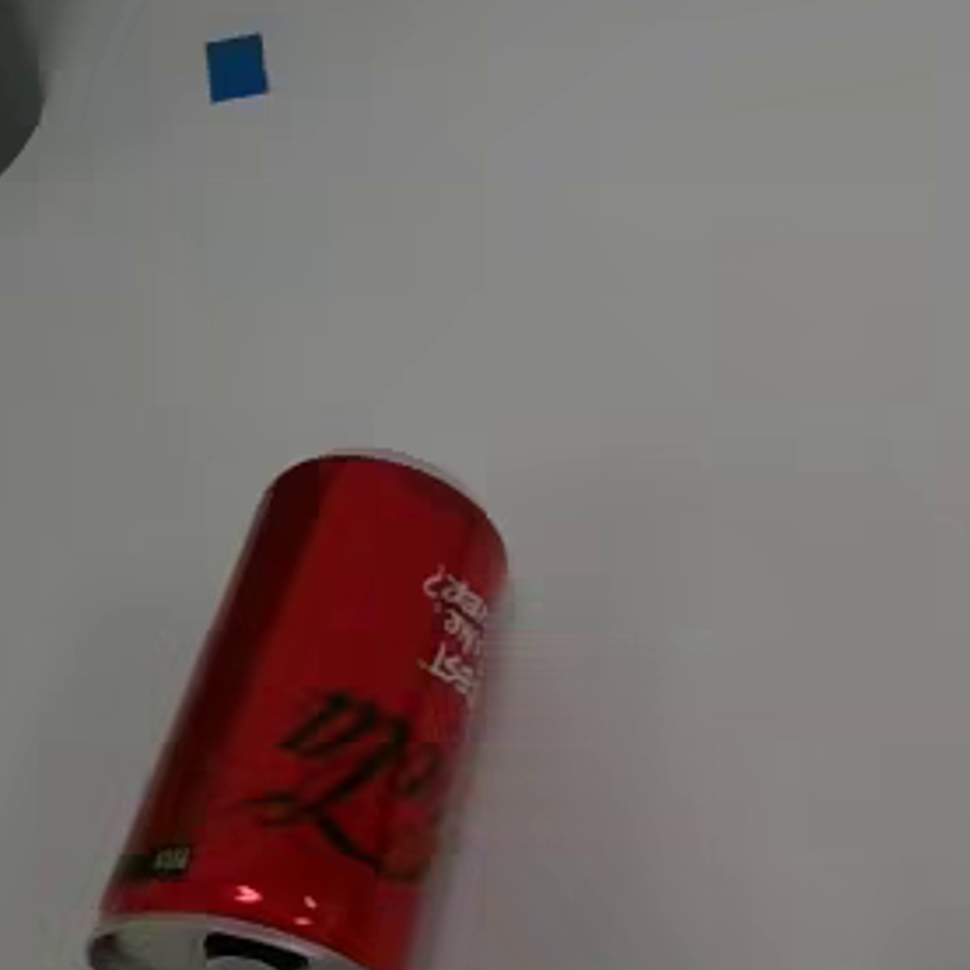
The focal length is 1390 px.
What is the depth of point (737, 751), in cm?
28.4
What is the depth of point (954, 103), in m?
0.420
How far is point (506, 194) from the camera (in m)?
0.403
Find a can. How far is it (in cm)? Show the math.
Position in the image: (302, 754)
Opposite edges: (181, 707), (460, 800)
Span in the image = √((460 - 181)² + (800 - 707)²) = 294 px
Actual span ≈ 5.2 cm
Distance from the camera = focal length · actual span / span in the image = 1390 · 5.2 / 294 = 24.6 cm
